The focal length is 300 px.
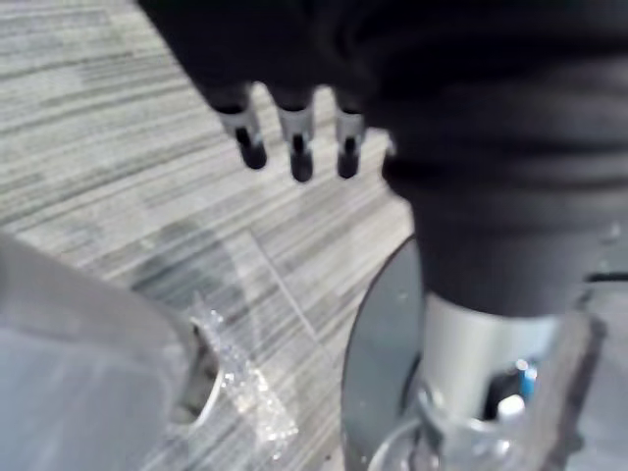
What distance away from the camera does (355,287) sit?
0.61 m

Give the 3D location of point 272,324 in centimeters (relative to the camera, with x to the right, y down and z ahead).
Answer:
(-8.4, 14.1, 50.5)

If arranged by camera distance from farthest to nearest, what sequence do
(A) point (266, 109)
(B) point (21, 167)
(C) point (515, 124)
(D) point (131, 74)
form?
(A) point (266, 109) → (D) point (131, 74) → (B) point (21, 167) → (C) point (515, 124)

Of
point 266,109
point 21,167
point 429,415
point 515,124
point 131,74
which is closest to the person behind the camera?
point 515,124

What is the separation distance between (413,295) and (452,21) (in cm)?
21.3

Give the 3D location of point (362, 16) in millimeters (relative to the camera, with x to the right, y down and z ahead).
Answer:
(8, -43, 57)

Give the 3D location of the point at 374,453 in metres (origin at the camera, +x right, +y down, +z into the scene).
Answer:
(0.042, 0.166, 0.231)

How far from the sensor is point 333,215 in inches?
24.29

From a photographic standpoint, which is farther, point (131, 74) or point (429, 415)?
point (131, 74)

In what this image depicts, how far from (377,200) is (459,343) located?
2.064 feet

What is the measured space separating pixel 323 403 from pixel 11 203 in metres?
0.54

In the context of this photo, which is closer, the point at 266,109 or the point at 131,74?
the point at 131,74

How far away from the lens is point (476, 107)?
0.170 ft

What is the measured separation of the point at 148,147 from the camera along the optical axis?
1.499 feet

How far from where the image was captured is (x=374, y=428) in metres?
0.24

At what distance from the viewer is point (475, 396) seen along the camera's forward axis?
3.85 inches

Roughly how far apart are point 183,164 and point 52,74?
199 millimetres

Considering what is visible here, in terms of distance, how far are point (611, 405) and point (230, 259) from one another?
45.7 centimetres

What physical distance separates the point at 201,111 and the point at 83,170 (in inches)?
7.98

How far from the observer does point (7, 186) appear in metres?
0.36

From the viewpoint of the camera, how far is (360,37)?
0.197ft

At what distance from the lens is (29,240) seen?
1.202ft

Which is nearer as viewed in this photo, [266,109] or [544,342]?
[544,342]
